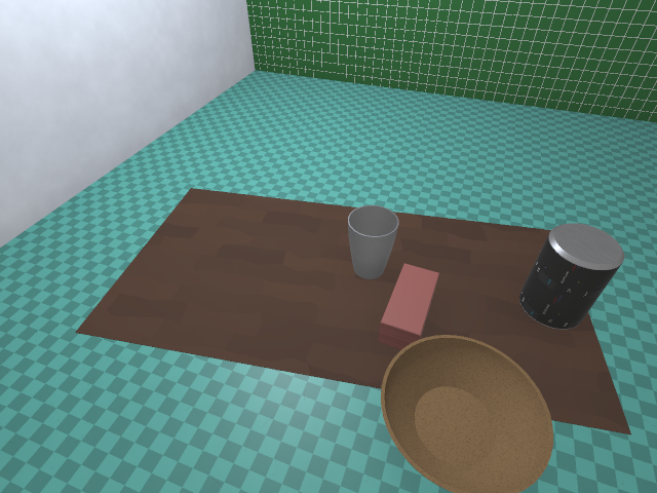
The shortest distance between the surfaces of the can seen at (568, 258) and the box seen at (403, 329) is 4.2 inches.
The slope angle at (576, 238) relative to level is 0°.
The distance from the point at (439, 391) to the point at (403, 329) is 2.9 inches.
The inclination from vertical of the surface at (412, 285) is 90°.
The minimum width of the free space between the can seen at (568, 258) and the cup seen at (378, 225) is 6.5 inches.
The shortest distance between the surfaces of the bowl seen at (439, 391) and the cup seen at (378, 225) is 4.8 inches.
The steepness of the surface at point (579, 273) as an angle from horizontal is 90°.
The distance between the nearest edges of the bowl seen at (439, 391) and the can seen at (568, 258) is 4.0 inches.
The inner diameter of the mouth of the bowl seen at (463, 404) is 5.7 inches.
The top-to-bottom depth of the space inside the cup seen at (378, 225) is 3.2 inches.
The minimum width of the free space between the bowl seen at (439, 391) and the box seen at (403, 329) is 0.3 inches.
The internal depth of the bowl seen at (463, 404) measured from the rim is 1.6 inches.
